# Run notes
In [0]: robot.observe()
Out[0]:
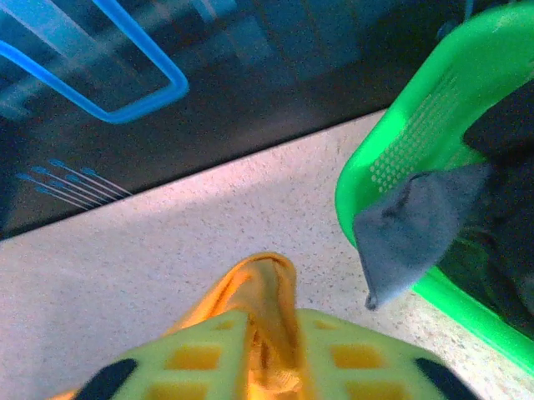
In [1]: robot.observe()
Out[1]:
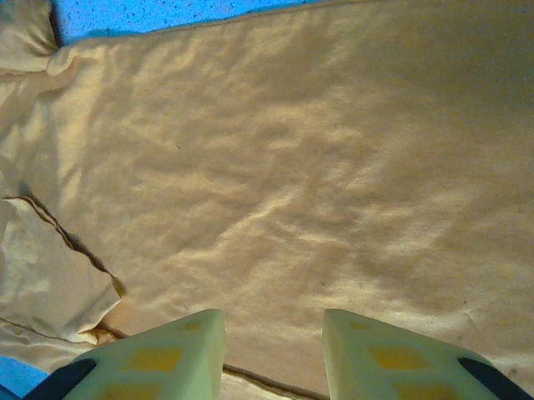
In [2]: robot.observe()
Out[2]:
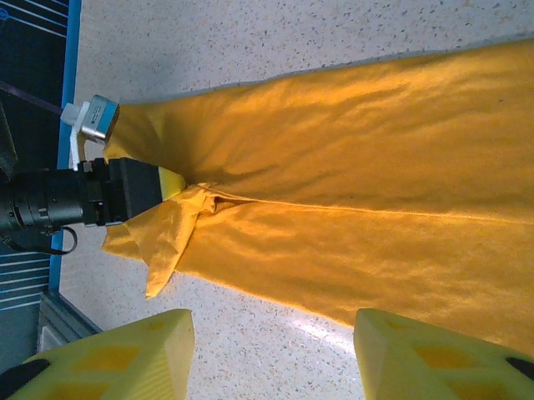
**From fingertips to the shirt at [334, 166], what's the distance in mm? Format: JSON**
{"answer_mm": 201}

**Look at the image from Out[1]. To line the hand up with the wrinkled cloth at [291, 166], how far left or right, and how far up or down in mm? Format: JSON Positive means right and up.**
{"right_mm": 11, "up_mm": 9}

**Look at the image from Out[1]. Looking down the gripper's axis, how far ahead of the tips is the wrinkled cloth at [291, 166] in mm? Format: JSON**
{"answer_mm": 106}

